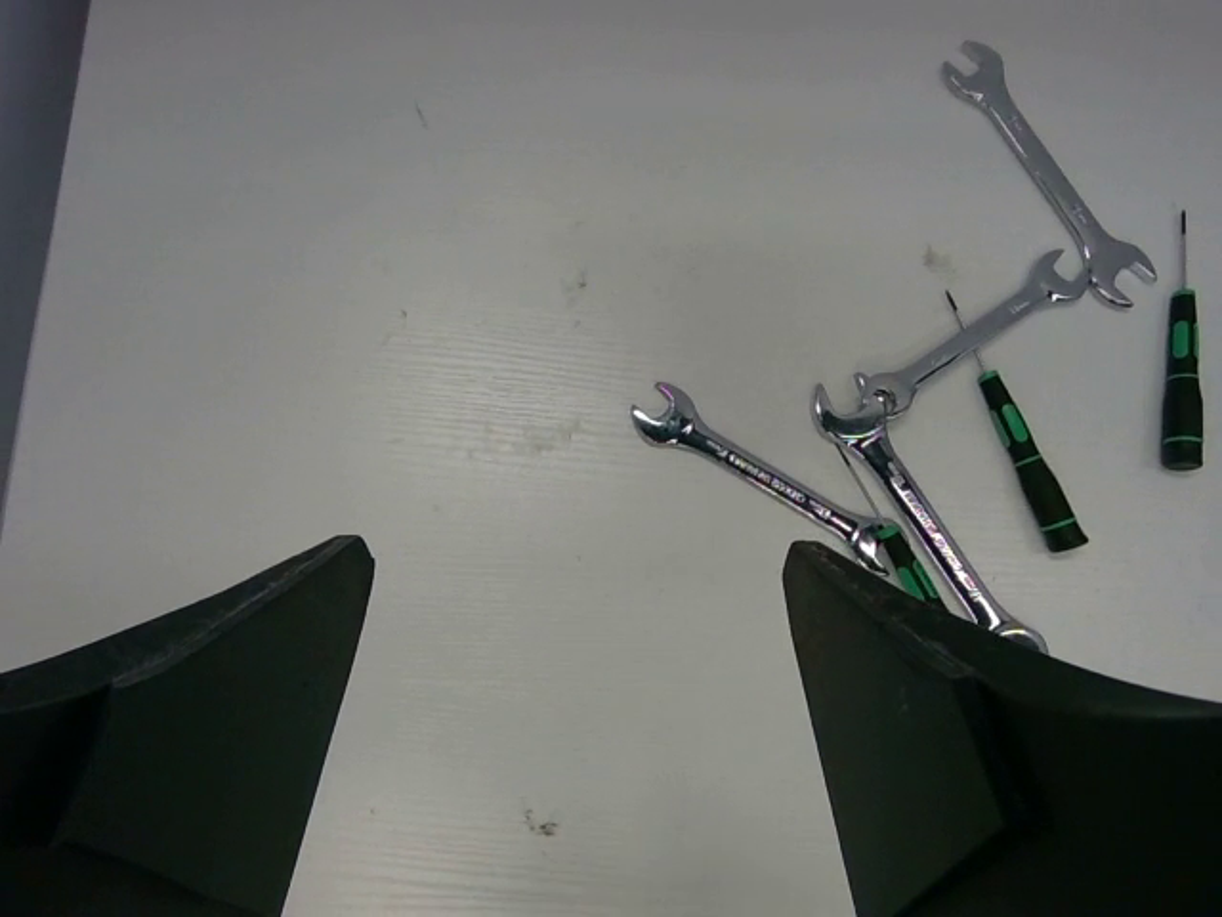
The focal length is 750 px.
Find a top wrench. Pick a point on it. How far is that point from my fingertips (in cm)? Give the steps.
Where the fingertips would meet: pixel (575, 556), depth ~ 14.9 cm
Top wrench: pixel (1045, 172), depth ~ 40.9 cm
Ahead = object depth - fingertip depth = 40.9 - 14.9 = 26.0 cm
Right of the fingertips ~ 25.1 cm
Down from the fingertips ~ -18.2 cm
Straight-line distance = sqrt(ahead**2 + right**2 + down**2) = sqrt(26.0**2 + 25.1**2 + (-18.2)**2) = 40.5 cm
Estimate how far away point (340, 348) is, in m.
0.391
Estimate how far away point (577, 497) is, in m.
0.380
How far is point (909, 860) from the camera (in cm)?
9.1
